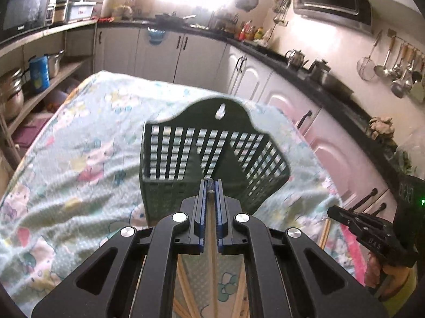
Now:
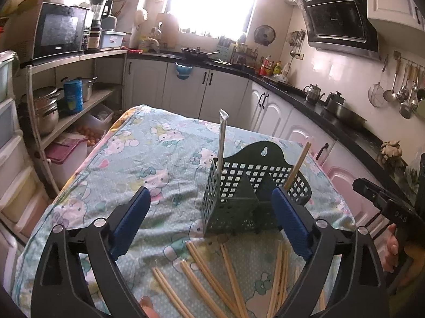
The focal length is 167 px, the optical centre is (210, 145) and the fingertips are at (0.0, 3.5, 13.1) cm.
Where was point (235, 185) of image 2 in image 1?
[184, 158]
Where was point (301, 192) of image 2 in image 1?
[277, 169]
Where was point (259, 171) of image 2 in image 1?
[216, 139]
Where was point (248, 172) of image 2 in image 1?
[200, 141]
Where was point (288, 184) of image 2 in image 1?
[259, 157]
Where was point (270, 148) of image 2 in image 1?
[229, 108]
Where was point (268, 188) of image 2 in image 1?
[230, 163]
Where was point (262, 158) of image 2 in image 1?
[219, 122]
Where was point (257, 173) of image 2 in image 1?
[213, 142]
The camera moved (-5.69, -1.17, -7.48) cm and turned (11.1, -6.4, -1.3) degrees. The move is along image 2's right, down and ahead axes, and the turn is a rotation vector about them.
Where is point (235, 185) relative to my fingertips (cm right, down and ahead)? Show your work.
Match in image 1: (184, 158)
Lens distortion: small
Corrected for the turn = (184, 158) rotated by (-11.1, 6.4, 1.3) degrees = (202, 191)
Parallax in x = 202 - 235 = -33 px
Pixels from centre = 202 - 210 = -8 px
Depth = (focal length * move right - pixels from centre * move ahead) / parallax = (167 * (-5.69) - (-8) * (-7.48)) / (-33) = (-950.23 - 59.84) / (-33) = -1010.07 / (-33) = 30.6 cm
Right of the camera = (x - centre x) * depth / focal length = (235 - 210) * 30.6 / 167 = 4.6 cm
Down from the camera = (y - centre y) * depth / focal length = (185 - 145) * 30.6 / 167 = 7.3 cm
From the fingertips = (right, down, depth) - fingertips = (4.6, 7.3, 30.6) - (0.0, 3.5, 13.1) = (4.6, 3.8, 17.5) cm
Between the fingers? no
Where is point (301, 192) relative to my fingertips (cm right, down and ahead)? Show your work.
Match in image 1: (277, 169)
Lens distortion: too large to triangulate
Estimated depth ≈ 26.6 cm
Right of the camera ≈ 16.9 cm
Down from the camera ≈ 8.5 cm
From the fingertips = (right, down, depth) - fingertips = (16.9, 8.5, 26.6) - (0.0, 3.5, 13.1) = (16.9, 5.0, 13.5) cm
Between the fingers? no
